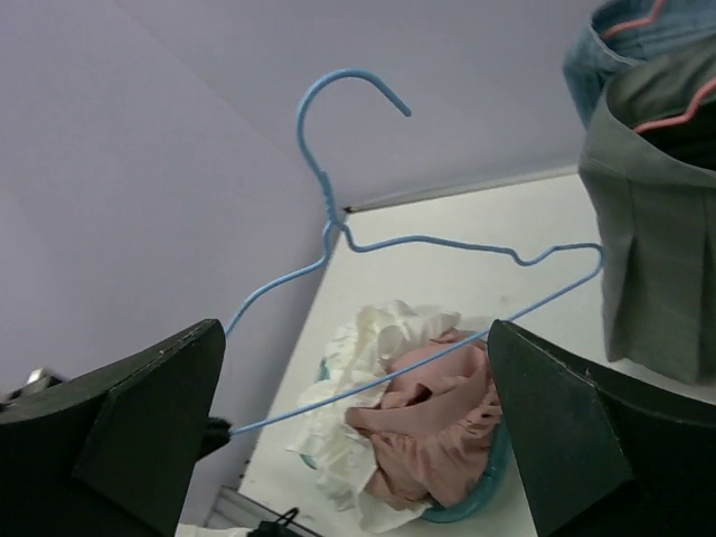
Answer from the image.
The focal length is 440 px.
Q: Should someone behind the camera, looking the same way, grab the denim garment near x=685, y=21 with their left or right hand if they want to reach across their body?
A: Left
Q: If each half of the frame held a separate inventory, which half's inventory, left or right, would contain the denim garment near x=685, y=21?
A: Right
